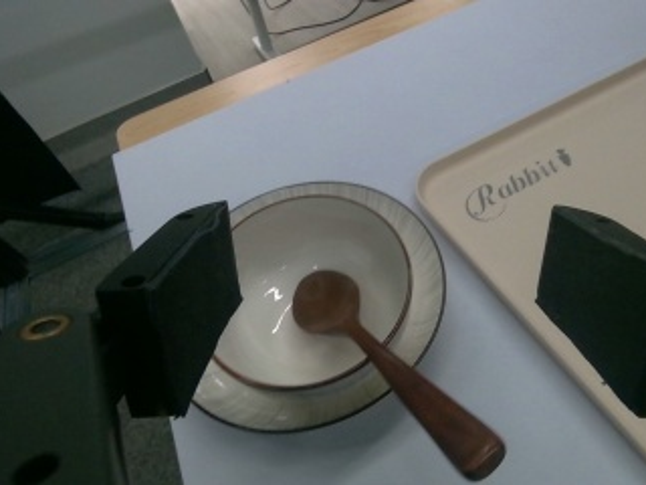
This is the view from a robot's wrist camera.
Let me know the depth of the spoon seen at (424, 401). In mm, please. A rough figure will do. 151 millimeters
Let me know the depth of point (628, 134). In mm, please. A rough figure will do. 335 millimeters
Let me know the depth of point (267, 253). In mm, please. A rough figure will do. 271 millimeters
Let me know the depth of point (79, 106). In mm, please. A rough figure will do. 1693 millimeters
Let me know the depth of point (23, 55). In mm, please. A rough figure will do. 1523 millimeters
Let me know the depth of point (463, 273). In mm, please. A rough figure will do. 294 millimeters
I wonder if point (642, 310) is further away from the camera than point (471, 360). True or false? false
